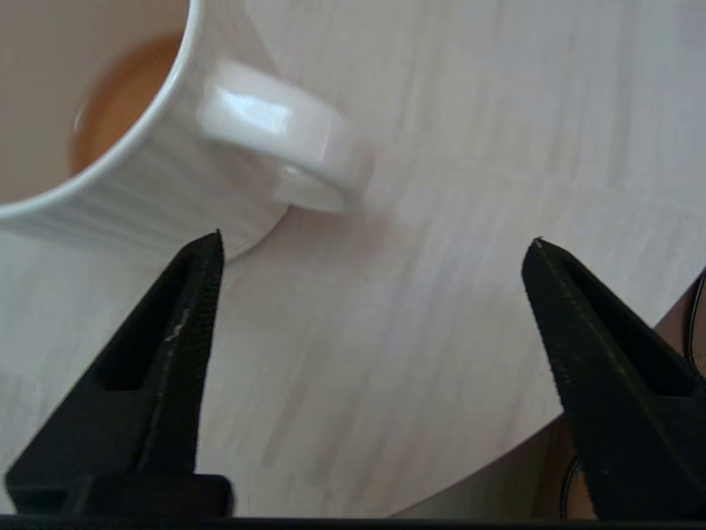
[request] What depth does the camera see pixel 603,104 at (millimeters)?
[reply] approx. 172 mm
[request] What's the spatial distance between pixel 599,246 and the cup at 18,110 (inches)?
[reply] approx. 7.8 in
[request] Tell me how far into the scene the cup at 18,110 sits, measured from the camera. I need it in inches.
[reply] approx. 5.7 in
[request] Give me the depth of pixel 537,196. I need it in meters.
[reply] approx. 0.172 m
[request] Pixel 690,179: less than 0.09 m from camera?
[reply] no
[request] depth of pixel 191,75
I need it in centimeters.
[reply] approx. 9.7 cm
